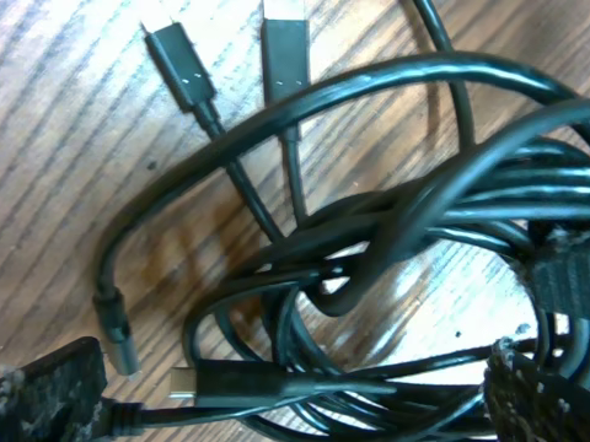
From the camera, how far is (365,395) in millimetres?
127

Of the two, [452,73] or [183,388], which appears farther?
[183,388]

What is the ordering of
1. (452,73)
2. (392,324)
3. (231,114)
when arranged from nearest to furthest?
(452,73)
(231,114)
(392,324)

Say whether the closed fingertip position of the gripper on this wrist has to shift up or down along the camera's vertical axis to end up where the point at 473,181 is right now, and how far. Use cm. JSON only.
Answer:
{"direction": "up", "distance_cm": 4.0}

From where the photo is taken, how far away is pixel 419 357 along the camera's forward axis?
16.1 centimetres

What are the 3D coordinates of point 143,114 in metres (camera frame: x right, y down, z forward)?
(-0.046, -0.033, 0.123)

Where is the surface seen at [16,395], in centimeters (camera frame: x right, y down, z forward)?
(-4.7, 3.0, 6.7)

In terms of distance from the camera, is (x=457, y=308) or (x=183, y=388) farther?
(x=457, y=308)

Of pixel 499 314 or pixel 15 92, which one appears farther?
pixel 499 314

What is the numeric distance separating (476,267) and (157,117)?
0.430 ft

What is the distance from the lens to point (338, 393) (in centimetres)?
12.7

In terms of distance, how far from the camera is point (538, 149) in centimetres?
7.3

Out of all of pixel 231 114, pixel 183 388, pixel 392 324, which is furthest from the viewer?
pixel 392 324

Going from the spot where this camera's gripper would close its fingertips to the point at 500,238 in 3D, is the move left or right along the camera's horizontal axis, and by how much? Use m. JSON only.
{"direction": "right", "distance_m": 0.042}

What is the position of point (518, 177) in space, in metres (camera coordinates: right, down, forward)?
(0.041, -0.008, 0.072)

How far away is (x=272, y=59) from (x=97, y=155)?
0.061 metres

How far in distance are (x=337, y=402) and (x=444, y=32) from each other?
12.8 centimetres

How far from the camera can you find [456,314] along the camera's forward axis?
0.162 metres

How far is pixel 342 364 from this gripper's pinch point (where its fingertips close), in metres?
0.065

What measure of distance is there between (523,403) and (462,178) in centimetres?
5.1

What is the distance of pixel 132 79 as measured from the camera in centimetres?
12.0

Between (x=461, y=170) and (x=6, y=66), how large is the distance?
12.4cm

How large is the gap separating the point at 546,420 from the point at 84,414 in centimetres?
9.4

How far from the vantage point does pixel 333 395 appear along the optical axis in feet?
0.415

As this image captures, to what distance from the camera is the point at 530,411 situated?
0.253 ft

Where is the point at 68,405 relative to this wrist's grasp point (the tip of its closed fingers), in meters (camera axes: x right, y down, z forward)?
(-0.047, 0.004, -0.013)

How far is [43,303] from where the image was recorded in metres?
0.126
